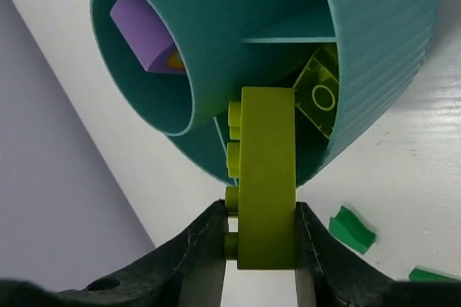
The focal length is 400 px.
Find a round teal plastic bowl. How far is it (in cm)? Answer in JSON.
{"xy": [388, 42], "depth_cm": 13.3}
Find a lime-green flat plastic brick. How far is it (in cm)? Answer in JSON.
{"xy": [266, 183], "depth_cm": 13.4}
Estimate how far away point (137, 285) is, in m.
0.07
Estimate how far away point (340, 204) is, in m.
0.30
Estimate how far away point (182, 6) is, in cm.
12.6
